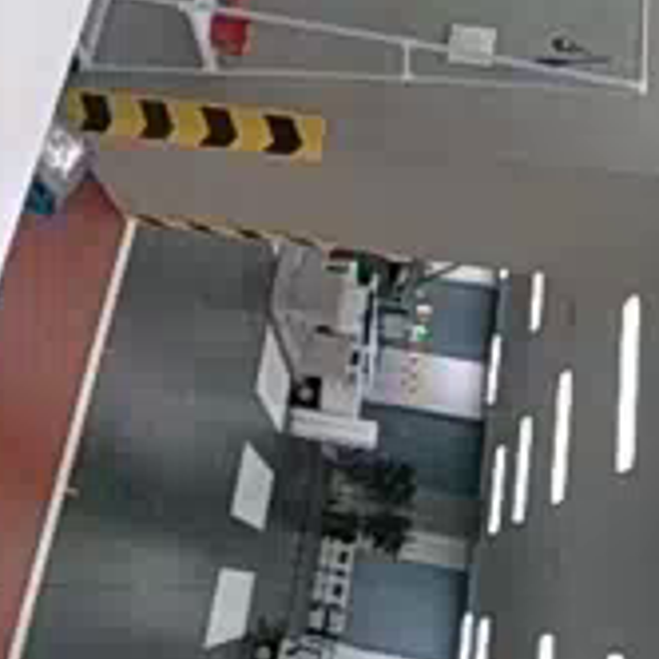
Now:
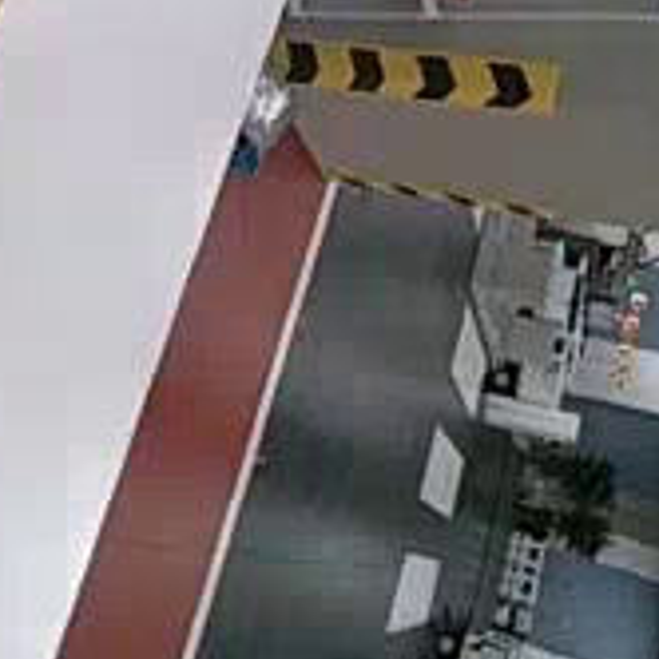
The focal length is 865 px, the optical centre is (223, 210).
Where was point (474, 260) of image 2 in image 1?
[272, 282]
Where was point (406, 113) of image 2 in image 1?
[196, 158]
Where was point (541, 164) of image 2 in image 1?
[315, 202]
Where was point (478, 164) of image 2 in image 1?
[264, 203]
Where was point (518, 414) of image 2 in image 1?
[323, 425]
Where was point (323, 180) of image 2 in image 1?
[122, 220]
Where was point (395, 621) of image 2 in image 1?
[212, 636]
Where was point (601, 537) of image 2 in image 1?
[402, 535]
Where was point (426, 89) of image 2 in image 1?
[212, 137]
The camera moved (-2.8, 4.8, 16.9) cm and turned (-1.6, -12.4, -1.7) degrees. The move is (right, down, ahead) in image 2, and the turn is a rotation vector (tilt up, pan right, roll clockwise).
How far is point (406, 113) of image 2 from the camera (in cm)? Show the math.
Same point in image 1: (196, 158)
Lens distortion: small
Corrected for the turn = (196, 158) rotated by (1.6, 12.4, 1.7) degrees = (387, 135)
Shift in y = 135 - 113 = 22 px
Pixels from centre = 135 - 210 = -75 px
Depth = (focal length · move down - pixels from centre · move ahead) / shift = (865 · 4.8 - (-75) · 16.9) / 22 = (4152 - (-1267.5)) / 22 = 5419.5 / 22 = 246.3 cm
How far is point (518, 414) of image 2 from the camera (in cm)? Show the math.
Same point in image 1: (323, 425)
Lens distortion: small
Corrected for the turn = (323, 425) rotated by (1.6, 12.4, 1.7) degrees = (513, 415)
Shift in x = 513 - 518 = -5 px, too small to triangulate
Depth ≈ 864.1 cm
